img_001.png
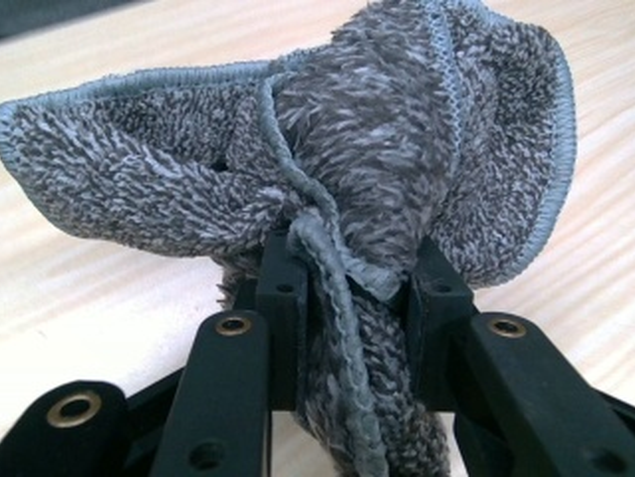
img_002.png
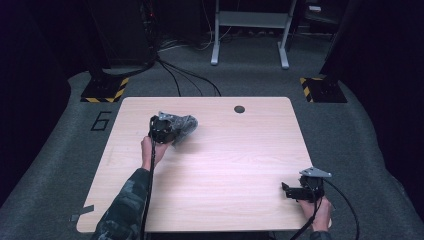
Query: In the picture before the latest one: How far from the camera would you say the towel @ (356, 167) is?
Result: 8.9 cm.
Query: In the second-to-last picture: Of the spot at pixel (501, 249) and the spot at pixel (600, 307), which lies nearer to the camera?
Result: That's the spot at pixel (501, 249).
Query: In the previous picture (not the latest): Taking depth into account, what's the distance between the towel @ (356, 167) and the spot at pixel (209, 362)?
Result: Somewhere around 4.8 cm.
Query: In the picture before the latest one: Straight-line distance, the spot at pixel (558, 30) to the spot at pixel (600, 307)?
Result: Straight line: 19.7 cm.
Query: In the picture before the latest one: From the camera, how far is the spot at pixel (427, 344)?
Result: Approximately 7.9 cm.
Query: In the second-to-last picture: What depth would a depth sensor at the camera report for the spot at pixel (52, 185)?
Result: The spot at pixel (52, 185) sits about 9.1 cm away.
